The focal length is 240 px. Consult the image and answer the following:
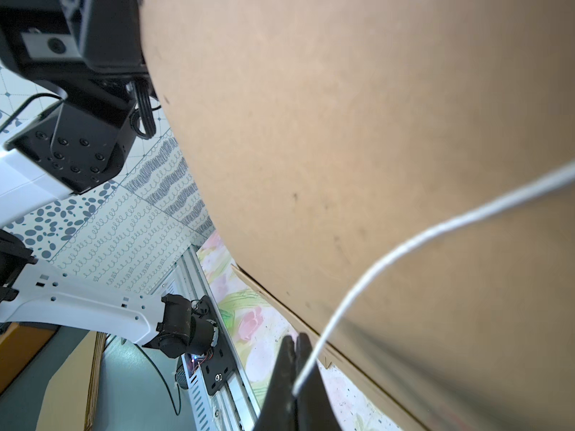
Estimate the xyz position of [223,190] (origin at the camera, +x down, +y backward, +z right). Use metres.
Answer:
(-0.011, -0.117, -0.031)

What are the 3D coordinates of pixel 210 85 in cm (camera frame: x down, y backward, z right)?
(-3.6, -7.2, -2.3)

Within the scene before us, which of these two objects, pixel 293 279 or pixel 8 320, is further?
pixel 8 320

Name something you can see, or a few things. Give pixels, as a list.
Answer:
- white string (435, 227)

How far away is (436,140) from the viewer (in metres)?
0.040

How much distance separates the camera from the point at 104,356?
0.723 m

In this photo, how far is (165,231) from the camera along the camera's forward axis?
0.706 meters

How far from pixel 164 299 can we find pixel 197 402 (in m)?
0.204

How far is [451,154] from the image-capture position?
0.039m

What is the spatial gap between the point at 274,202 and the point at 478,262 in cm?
6.0

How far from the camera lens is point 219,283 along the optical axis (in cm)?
61.4

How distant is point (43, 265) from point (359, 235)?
0.433 meters

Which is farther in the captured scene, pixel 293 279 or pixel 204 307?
pixel 204 307

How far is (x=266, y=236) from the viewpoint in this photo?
0.384ft

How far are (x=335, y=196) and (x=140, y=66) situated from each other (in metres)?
0.103

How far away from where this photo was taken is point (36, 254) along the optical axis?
570 millimetres

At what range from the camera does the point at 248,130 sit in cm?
7.1

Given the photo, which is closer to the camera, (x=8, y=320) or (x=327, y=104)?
(x=327, y=104)
